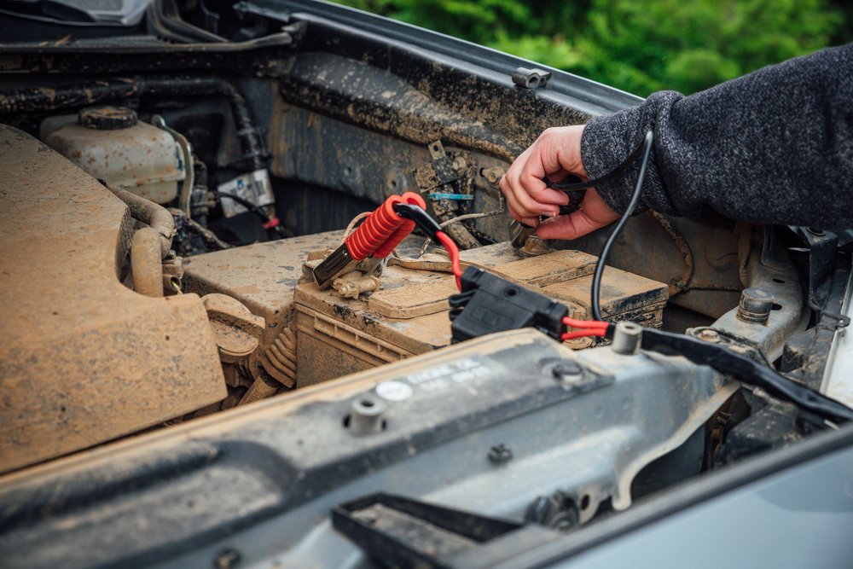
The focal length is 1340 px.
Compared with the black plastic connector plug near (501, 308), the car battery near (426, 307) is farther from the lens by 0.131 m.
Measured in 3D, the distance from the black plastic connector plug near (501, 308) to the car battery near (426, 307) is 0.139 m.
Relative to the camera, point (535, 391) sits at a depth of 0.779 m.
